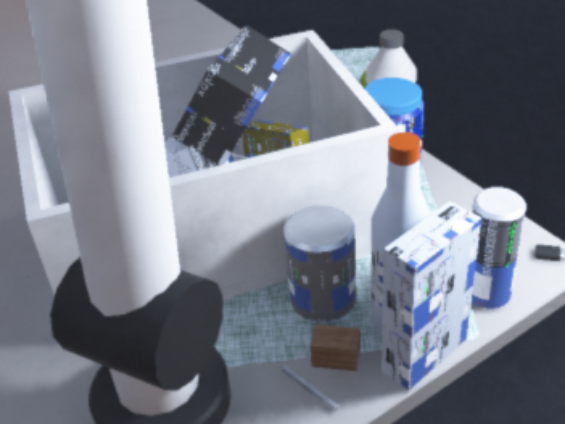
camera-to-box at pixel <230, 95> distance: 31.1 in
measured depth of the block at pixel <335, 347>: 29.8 in
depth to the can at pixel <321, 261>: 30.2 in
